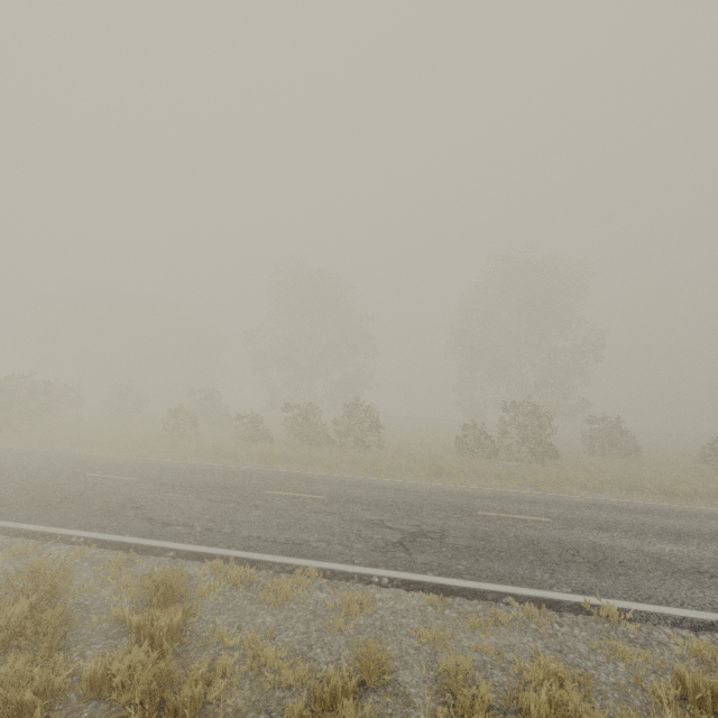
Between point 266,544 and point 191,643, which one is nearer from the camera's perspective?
point 191,643

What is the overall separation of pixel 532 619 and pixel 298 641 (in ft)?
10.9

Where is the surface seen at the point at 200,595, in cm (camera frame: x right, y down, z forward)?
(-235, 349, 530)

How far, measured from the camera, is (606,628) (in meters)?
5.05

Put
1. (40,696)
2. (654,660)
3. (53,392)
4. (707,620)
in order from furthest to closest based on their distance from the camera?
(53,392) > (707,620) > (654,660) > (40,696)

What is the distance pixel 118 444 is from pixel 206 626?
16549 millimetres

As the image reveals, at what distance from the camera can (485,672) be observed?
13.6ft

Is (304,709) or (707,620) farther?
(707,620)

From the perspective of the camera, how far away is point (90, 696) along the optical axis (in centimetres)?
353

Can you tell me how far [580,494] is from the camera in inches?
503

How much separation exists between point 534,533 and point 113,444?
62.0 ft

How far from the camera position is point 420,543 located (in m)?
7.23

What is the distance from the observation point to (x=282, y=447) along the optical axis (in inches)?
734

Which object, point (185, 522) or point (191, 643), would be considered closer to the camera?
point (191, 643)

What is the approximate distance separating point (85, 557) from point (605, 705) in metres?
7.90

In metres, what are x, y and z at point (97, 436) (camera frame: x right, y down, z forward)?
(-13.41, 3.99, 18.38)

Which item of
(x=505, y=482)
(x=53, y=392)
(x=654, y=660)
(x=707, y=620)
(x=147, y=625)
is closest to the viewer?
(x=147, y=625)

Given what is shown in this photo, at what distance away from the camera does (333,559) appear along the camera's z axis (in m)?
6.46

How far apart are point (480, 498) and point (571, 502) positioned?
2940mm

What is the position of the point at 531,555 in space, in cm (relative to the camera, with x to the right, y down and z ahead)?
(331, 379, 690)

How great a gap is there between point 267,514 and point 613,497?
40.3 ft
